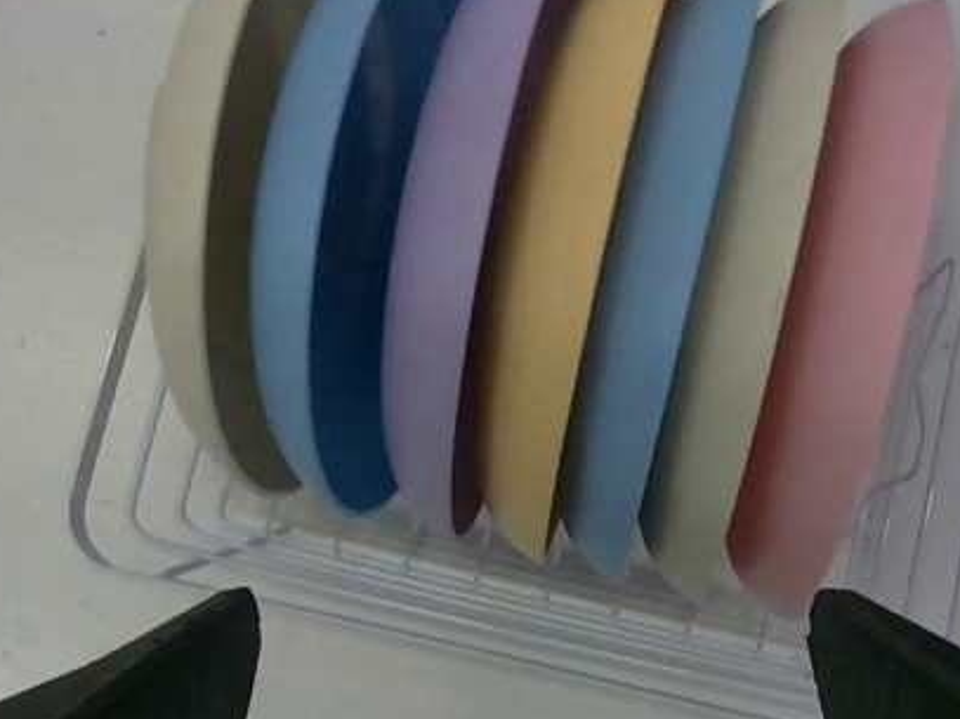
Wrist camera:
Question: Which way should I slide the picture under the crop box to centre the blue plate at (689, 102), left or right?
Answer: Left

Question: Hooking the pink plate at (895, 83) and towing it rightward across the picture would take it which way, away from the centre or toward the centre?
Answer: Away from the centre

